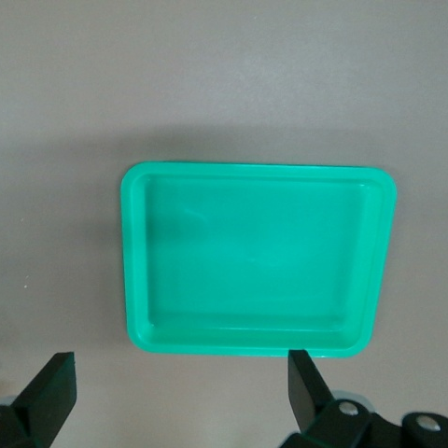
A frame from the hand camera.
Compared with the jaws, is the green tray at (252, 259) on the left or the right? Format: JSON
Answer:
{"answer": "right"}
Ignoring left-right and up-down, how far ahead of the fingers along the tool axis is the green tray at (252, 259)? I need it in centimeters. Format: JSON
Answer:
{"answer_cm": 32.2}
